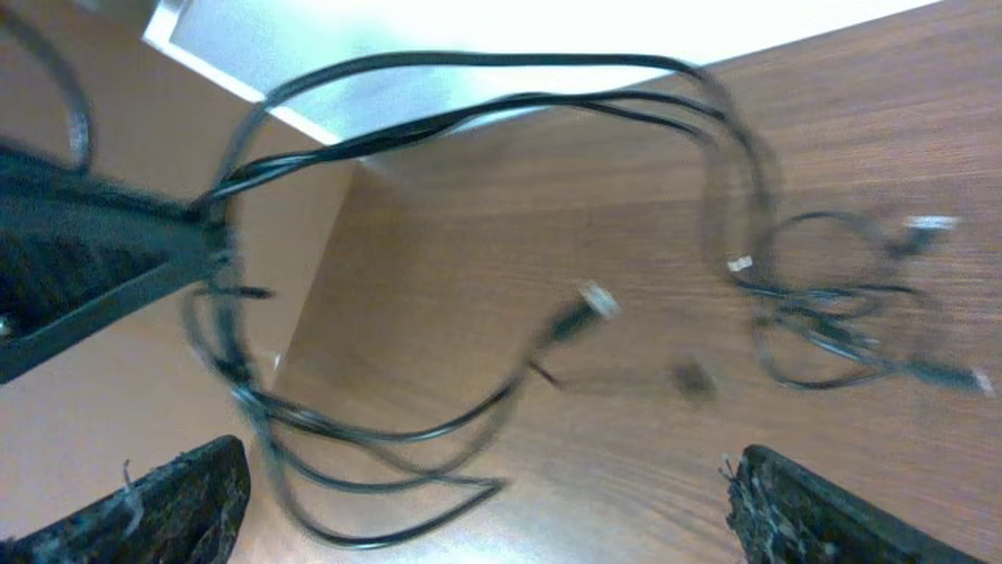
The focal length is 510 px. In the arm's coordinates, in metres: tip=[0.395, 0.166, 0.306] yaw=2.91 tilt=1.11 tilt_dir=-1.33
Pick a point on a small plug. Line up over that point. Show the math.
Small plug: at (965, 378)
Where the gripper would land: (857, 531)
Error right in the image ~ 0.075 m
Error up in the image ~ 0.077 m
Image right, in the arm's axes = (cos(yaw), sin(yaw)) = (cos(2.91), sin(2.91)) = (-0.973, 0.230)
Image up, in the arm's axes = (-sin(yaw), cos(yaw)) = (-0.230, -0.973)
Move = error right * image right + error up * image up = 0.075 * (-0.973, 0.230) + 0.077 * (-0.230, -0.973) = (-0.091, -0.058) m
Target = tip + move = (0.395, 0.166) + (-0.091, -0.058) = (0.304, 0.108) m
Length of the move = sqrt((-0.091)**2 + (-0.058)**2) = 0.108 m
Lined up to begin with (within 0.02 m)? 0.108 >= 0.02, so no
